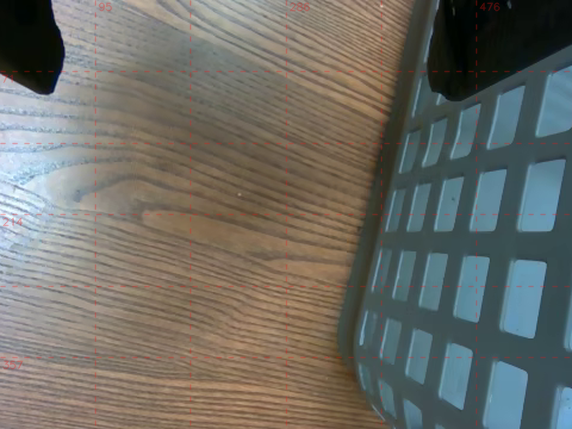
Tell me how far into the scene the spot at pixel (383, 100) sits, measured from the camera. ~292 millimetres
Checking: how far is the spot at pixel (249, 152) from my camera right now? ~252 millimetres
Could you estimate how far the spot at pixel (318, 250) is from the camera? ~270 millimetres
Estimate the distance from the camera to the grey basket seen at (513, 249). ~146 millimetres
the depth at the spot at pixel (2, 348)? ~196 millimetres
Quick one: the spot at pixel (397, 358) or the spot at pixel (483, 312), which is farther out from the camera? The spot at pixel (397, 358)
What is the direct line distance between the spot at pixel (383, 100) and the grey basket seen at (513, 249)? ~175 millimetres
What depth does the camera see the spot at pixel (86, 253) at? ~214 millimetres
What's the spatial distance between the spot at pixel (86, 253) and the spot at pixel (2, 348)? ~67 millimetres
